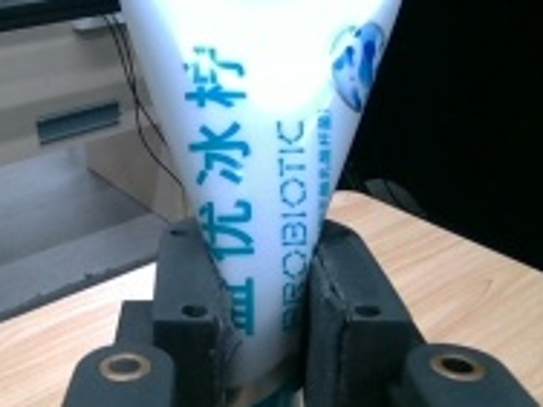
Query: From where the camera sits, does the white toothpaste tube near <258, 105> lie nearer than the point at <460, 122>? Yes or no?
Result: yes
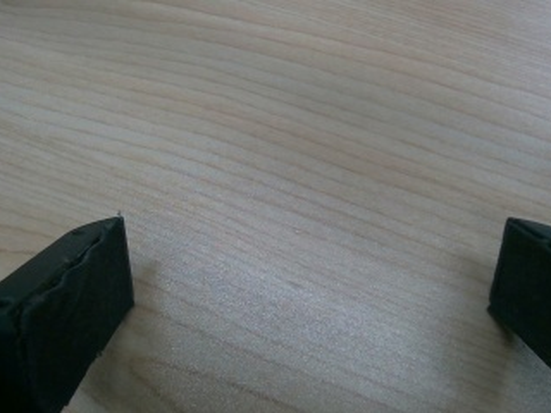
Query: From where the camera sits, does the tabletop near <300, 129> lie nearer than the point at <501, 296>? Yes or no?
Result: no
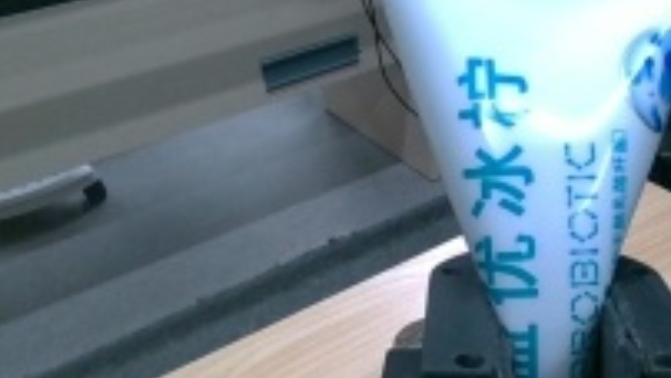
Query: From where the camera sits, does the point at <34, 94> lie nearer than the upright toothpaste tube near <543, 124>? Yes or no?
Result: no
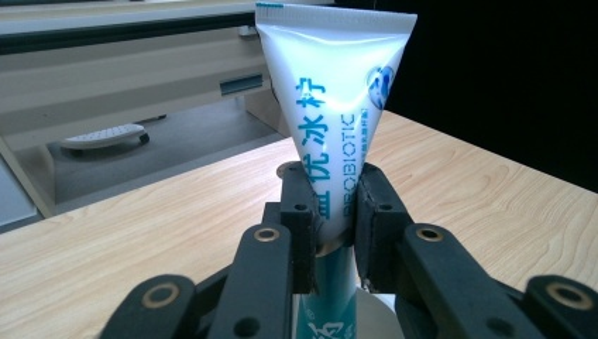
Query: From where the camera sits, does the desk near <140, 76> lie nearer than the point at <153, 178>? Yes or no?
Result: yes
